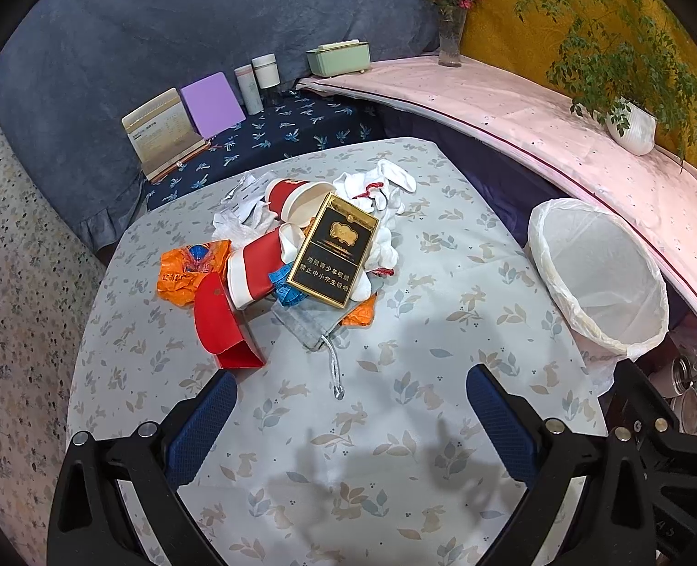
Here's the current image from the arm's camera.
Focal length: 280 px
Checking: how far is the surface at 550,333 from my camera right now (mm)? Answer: 223 millimetres.
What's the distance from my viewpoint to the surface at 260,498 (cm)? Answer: 17.7 centimetres.
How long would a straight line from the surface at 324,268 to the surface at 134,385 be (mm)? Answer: 273 millimetres.
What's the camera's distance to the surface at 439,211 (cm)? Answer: 34.7 centimetres.
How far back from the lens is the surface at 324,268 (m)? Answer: 0.241 metres.
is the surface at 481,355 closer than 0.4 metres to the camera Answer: Yes.
